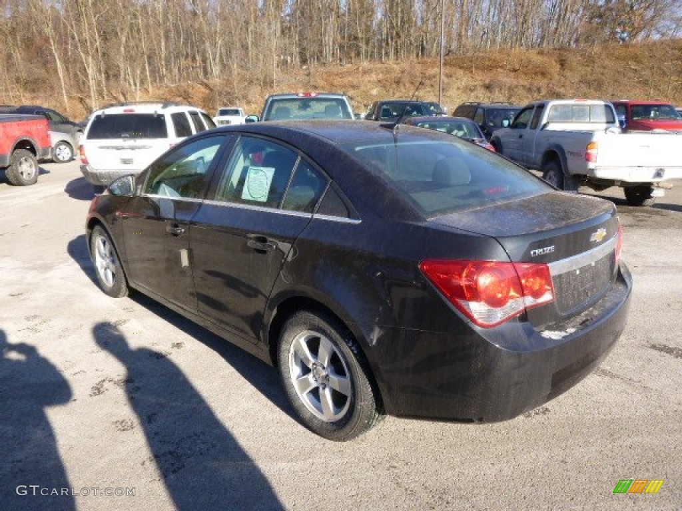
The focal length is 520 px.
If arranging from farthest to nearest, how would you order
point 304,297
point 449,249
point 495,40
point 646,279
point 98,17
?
1. point 495,40
2. point 98,17
3. point 646,279
4. point 304,297
5. point 449,249

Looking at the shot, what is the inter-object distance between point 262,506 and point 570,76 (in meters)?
47.2

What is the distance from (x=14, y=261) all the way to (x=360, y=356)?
5785mm

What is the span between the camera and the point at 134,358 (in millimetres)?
3904

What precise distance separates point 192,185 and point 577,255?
8.56 feet

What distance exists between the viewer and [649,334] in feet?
13.5

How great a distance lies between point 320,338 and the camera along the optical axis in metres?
2.79

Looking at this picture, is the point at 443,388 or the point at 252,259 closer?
the point at 443,388

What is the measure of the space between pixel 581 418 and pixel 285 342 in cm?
177

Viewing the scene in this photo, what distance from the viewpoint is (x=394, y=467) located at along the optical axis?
2.67 meters

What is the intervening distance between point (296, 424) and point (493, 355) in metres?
1.37

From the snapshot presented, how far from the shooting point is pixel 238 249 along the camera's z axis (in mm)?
3184

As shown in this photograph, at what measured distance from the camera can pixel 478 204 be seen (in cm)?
275

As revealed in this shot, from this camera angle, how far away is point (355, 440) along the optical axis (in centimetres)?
290

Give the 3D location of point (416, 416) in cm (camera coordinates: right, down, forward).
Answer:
(36, 77, 249)

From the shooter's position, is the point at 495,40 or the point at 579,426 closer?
the point at 579,426

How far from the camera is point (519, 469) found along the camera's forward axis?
2619mm

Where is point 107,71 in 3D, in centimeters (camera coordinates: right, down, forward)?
(-2321, -1831, 5178)

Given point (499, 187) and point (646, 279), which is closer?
point (499, 187)

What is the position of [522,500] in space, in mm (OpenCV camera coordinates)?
(839, 1131, 2406)

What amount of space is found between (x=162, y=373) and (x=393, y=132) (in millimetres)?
2315

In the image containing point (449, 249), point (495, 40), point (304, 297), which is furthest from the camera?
point (495, 40)

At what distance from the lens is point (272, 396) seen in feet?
11.0
